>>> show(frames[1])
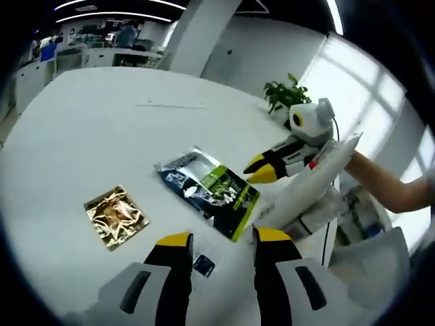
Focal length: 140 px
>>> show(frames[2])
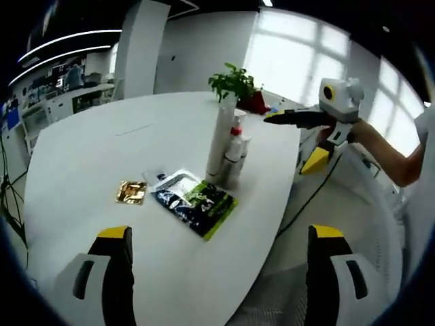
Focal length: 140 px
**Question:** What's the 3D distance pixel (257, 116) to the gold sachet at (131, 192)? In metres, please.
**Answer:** 0.99 metres

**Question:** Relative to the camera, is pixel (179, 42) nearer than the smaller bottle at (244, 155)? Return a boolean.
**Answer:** False

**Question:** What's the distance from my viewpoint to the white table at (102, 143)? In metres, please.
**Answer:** 0.37 metres

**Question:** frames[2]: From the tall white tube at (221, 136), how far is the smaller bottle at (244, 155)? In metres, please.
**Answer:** 0.08 metres

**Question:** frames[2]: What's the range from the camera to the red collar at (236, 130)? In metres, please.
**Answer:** 0.30 metres

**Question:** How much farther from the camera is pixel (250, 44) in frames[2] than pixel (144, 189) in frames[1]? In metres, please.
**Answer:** 1.72 metres

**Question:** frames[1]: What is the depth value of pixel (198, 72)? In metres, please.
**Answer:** 2.49 metres

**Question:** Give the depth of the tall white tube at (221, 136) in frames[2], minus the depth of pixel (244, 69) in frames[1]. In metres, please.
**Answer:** -2.19 metres

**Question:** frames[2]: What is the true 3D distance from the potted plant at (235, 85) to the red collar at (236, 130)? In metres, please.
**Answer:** 0.81 metres

